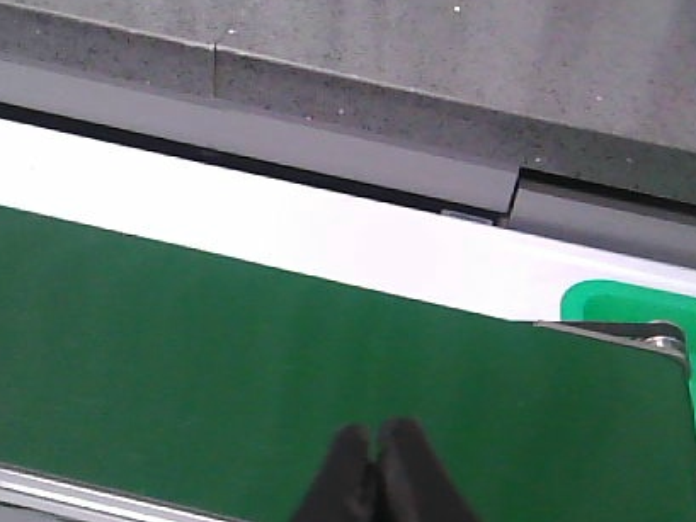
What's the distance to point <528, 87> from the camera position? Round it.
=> 23 inches
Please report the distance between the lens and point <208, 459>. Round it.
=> 13 inches
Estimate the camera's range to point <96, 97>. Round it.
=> 24 inches
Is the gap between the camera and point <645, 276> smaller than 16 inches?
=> No
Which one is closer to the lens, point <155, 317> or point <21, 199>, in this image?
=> Point <155, 317>
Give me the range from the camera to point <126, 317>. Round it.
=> 15 inches
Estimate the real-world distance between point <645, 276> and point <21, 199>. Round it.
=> 17 inches
